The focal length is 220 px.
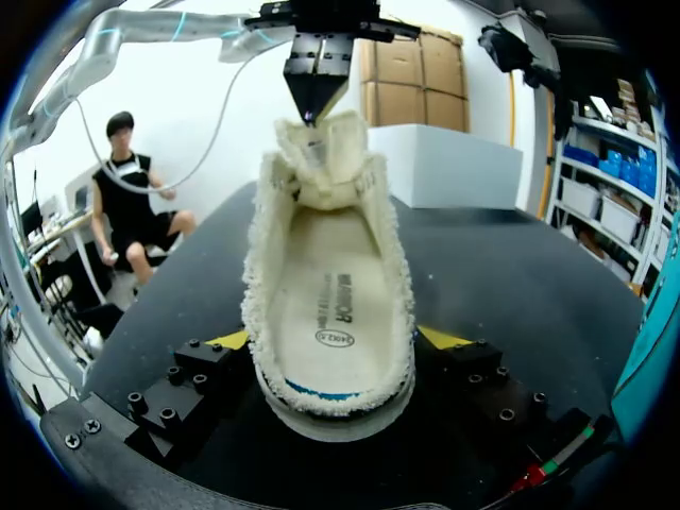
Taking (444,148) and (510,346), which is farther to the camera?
(444,148)

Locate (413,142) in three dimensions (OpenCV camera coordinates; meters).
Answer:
(0.119, -0.174, 0.318)

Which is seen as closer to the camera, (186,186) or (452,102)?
(452,102)

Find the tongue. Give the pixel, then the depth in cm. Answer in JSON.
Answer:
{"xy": [320, 159], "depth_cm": 13.7}

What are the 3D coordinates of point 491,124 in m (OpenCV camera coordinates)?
(1.039, -0.866, 1.096)

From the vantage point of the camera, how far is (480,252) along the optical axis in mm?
225

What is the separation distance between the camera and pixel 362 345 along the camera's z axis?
93 millimetres

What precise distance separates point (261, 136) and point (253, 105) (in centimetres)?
24.4

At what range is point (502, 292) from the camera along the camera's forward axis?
0.159 meters

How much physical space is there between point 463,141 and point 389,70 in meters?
1.245

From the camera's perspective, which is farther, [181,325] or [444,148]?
[444,148]

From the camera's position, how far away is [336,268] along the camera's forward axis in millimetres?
129

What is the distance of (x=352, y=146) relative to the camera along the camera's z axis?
0.136m

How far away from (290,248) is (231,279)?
0.281 feet

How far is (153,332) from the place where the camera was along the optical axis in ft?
0.392

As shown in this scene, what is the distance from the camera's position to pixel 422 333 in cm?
10.1

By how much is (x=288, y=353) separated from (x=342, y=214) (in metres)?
0.100

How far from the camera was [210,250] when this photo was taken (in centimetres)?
23.7
